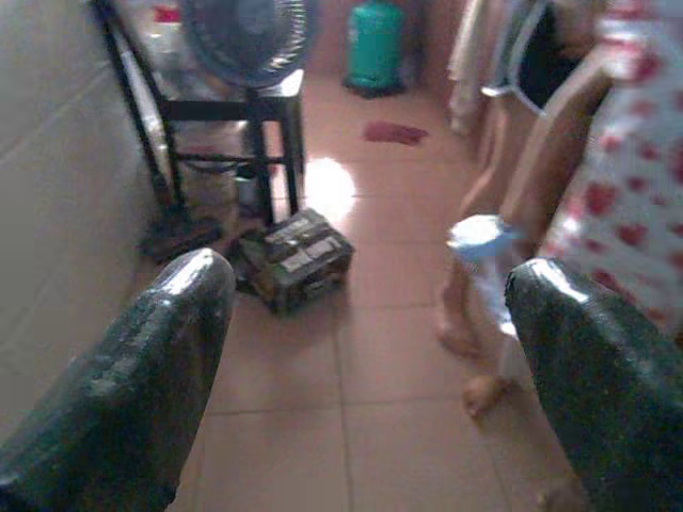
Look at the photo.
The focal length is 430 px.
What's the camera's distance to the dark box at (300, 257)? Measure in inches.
It's roughly 40.1 in from the lens.

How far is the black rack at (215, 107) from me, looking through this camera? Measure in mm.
The black rack at (215, 107) sits about 1111 mm away.

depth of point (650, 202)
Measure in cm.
Looks like 44.5 cm.

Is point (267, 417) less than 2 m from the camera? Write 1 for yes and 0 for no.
1

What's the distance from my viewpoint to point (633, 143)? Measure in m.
It's about 0.438 m away.

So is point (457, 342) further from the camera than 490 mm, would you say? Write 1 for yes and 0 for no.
1

